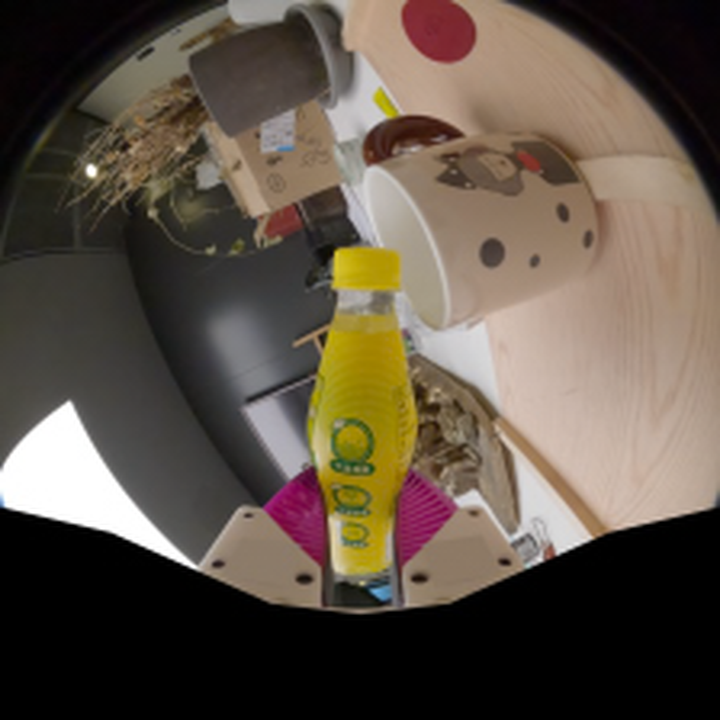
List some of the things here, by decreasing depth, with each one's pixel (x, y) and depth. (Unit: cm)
1. cardboard box: [258, 181], 53.3 cm
2. brown glossy bowl: [403, 133], 12.7 cm

